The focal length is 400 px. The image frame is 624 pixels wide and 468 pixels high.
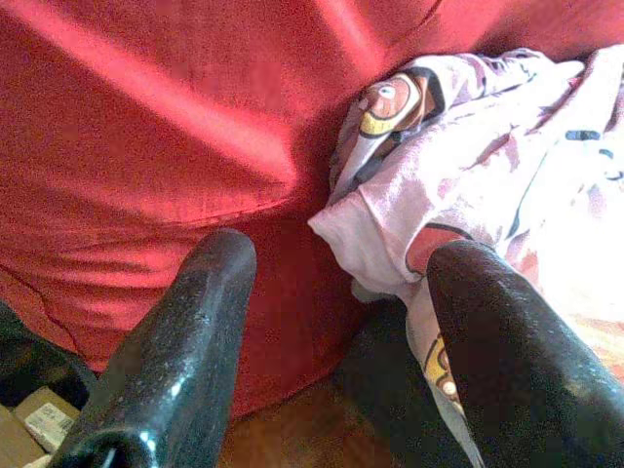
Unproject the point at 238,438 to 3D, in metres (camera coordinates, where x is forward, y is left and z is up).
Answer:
(0.601, 0.110, -0.312)

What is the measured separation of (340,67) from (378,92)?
0.155 ft

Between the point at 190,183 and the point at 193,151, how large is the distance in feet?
0.105

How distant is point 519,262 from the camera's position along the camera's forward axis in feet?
1.051

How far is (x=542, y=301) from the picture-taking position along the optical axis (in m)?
0.070

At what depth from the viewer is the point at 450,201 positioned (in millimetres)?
305

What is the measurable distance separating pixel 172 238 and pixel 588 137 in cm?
37.6

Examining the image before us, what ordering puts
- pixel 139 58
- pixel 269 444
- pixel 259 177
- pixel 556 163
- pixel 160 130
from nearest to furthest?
pixel 139 58 < pixel 160 130 < pixel 259 177 < pixel 556 163 < pixel 269 444

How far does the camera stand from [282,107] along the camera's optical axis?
24.8 cm

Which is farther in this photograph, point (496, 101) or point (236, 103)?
point (496, 101)

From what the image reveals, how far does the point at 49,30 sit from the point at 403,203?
0.237 m

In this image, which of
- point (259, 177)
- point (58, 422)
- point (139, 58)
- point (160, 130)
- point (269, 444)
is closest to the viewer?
point (139, 58)

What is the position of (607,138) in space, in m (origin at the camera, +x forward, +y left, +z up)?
(0.386, -0.295, 0.094)

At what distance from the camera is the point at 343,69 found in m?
0.252

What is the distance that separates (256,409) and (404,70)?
1.742 feet

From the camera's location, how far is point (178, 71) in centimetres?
18.3

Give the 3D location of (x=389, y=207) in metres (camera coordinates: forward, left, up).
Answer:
(0.305, -0.061, 0.021)

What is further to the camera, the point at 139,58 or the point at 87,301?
the point at 87,301

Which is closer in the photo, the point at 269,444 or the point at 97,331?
the point at 97,331

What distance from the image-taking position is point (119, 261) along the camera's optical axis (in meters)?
0.288

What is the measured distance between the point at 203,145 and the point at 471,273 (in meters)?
0.181

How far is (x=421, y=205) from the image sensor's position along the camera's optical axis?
303 millimetres

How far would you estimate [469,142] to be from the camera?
31.6cm
